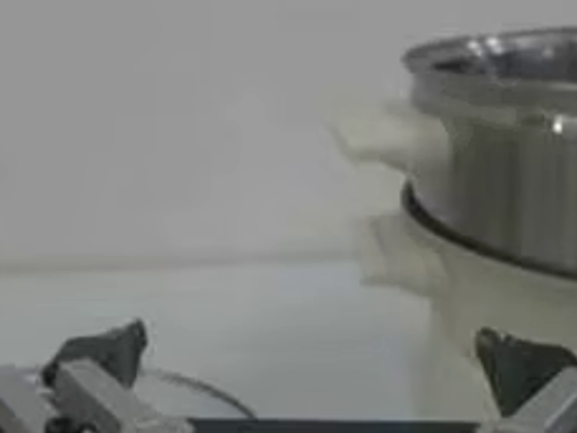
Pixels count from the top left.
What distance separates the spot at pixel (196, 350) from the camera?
The camera is 0.63 meters from the spot at pixel (196, 350).
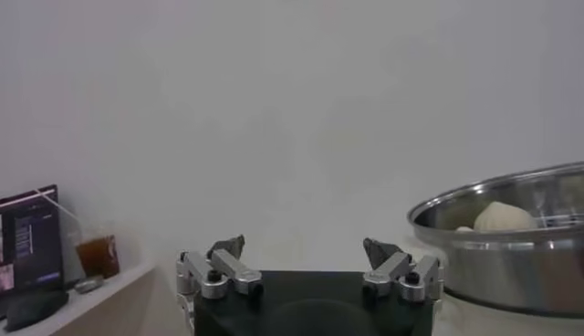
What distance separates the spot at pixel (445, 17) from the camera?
The camera is 0.66 meters from the spot at pixel (445, 17).
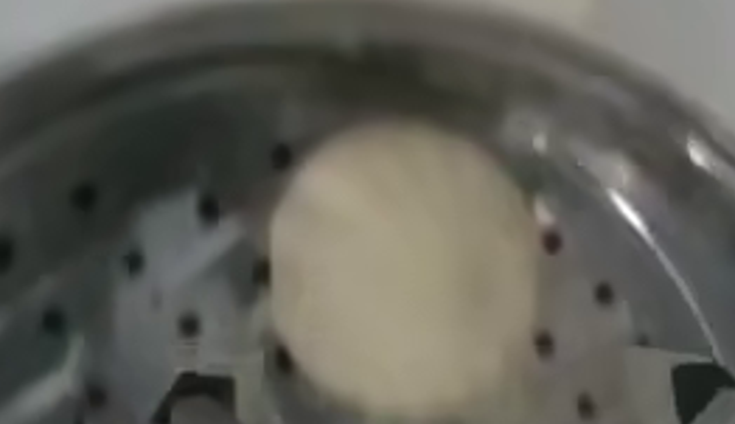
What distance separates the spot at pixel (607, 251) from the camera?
The camera is 0.27 meters from the spot at pixel (607, 251).
